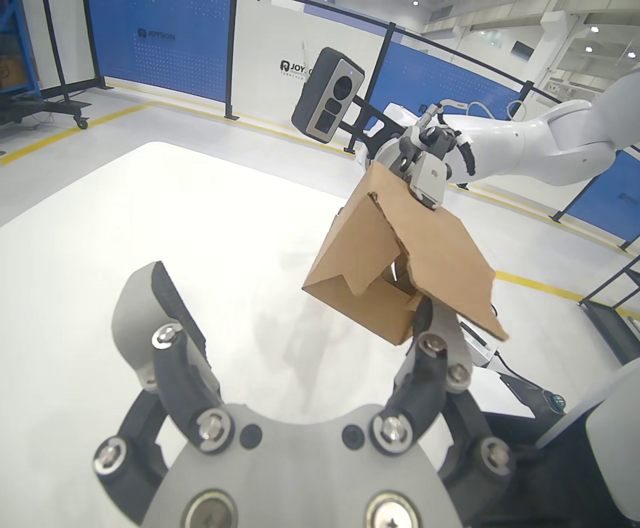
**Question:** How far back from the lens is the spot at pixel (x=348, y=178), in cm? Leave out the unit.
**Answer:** 223.9

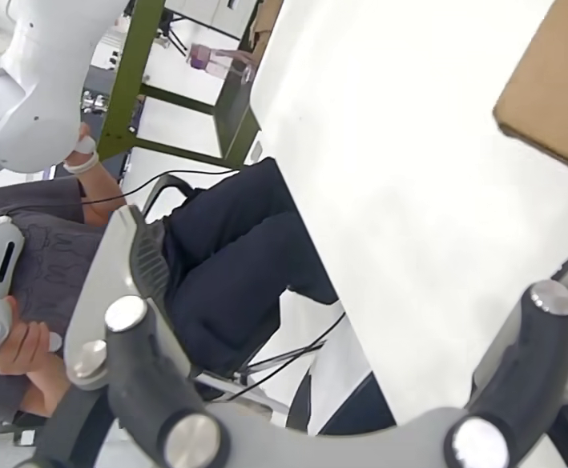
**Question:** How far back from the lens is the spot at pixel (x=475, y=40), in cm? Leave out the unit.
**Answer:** 21.0

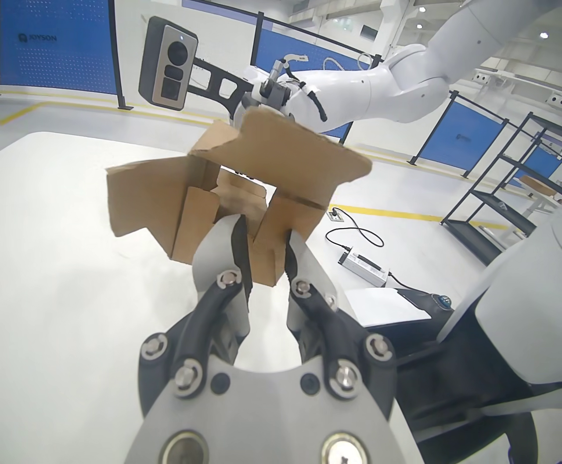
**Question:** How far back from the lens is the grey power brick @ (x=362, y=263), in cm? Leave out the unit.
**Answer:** 121.1

